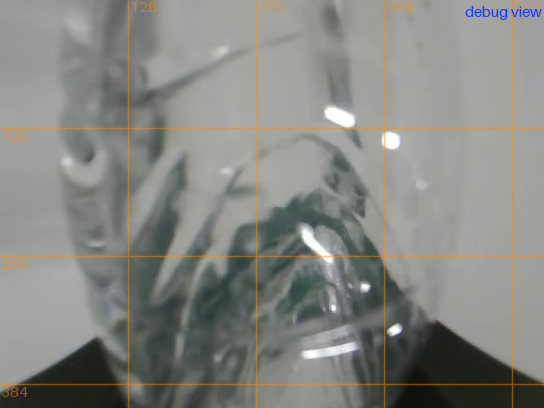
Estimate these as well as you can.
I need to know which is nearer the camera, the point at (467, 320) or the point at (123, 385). point at (123, 385)
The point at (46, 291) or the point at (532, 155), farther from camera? point at (532, 155)
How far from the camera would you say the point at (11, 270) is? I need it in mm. 254
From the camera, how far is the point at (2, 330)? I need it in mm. 257
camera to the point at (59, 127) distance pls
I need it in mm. 260
